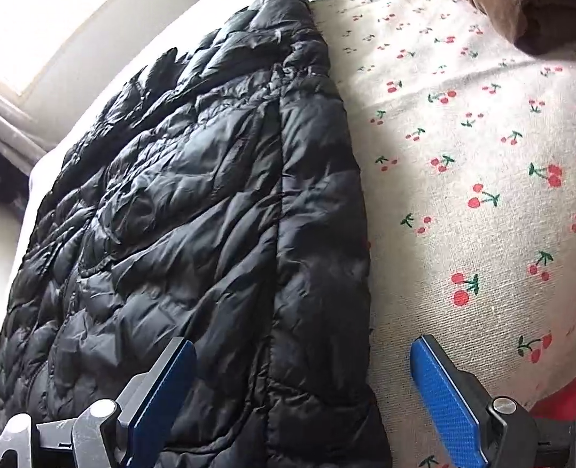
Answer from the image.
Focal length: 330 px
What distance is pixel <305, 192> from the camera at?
15.4 centimeters.
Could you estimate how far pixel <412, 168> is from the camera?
16.3 centimeters.
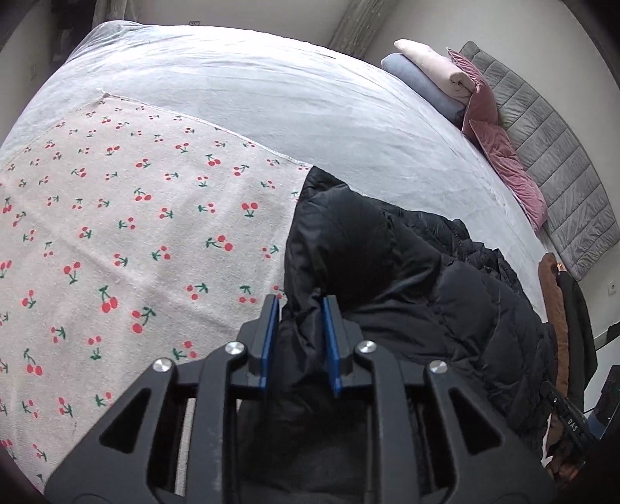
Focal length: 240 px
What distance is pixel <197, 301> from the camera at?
11.9 centimeters.
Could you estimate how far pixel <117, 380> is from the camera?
7.8 centimeters.
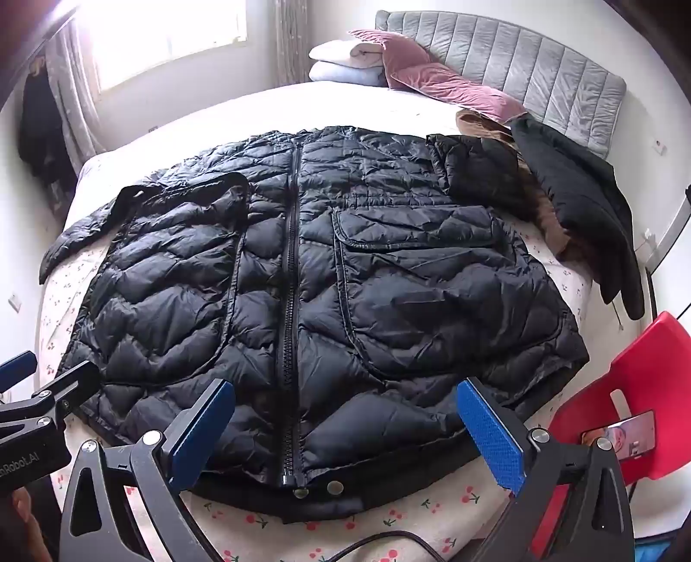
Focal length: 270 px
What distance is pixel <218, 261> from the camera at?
24.3 centimeters.
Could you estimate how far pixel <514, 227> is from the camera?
35.3 centimeters.
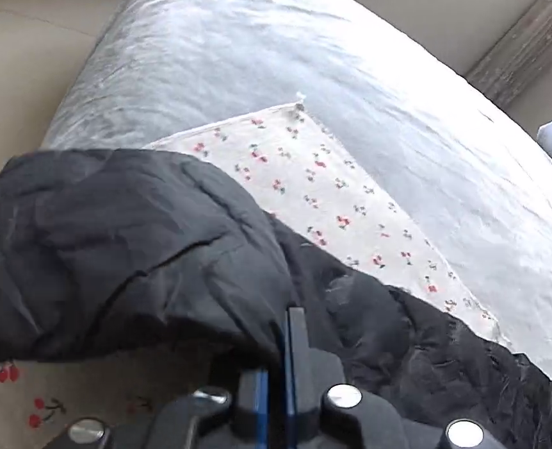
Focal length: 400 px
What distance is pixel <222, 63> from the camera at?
34.7 centimeters.
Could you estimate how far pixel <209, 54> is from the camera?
34.2 centimeters.
